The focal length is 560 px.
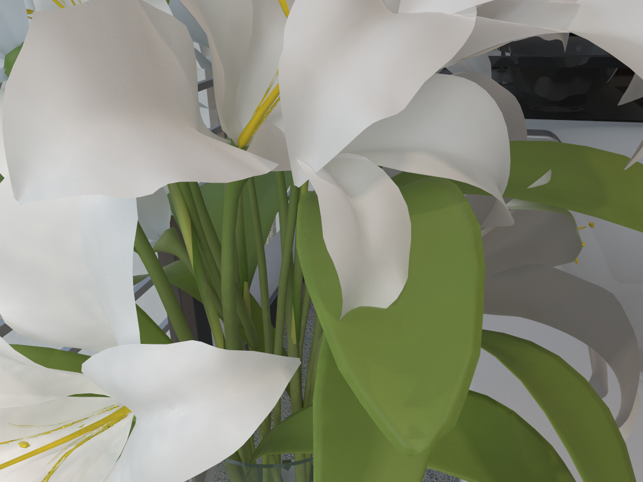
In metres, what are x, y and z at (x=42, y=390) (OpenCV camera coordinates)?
(-0.12, 0.07, 0.24)

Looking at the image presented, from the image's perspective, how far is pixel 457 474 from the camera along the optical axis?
0.89 ft

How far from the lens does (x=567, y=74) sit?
3.23 meters

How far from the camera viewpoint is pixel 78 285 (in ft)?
0.69

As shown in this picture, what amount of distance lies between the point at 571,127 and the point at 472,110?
2.15 metres

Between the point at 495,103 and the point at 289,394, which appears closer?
the point at 495,103

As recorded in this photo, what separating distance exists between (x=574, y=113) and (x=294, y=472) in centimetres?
344

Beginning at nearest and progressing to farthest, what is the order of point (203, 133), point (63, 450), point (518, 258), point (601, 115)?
point (203, 133), point (63, 450), point (518, 258), point (601, 115)

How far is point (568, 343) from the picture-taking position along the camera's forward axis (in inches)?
33.2

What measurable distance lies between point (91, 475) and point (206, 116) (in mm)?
1968

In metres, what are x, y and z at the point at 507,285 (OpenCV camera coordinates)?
(0.11, 0.03, 0.32)

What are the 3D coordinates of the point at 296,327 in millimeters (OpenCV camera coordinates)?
(-17, 62, 378)

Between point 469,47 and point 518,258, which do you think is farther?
point 518,258

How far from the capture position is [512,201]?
0.82ft

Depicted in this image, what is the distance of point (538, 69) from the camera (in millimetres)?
3260

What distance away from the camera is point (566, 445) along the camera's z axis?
226 millimetres

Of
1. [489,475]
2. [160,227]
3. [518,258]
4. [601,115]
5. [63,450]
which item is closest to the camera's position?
[63,450]

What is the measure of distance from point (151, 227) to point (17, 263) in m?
0.20

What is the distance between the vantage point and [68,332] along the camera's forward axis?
0.22m

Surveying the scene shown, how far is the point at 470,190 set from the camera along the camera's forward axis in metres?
0.26

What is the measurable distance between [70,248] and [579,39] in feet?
11.5

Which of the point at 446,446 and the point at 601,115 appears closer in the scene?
the point at 446,446

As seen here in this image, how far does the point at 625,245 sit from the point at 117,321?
86.3 inches
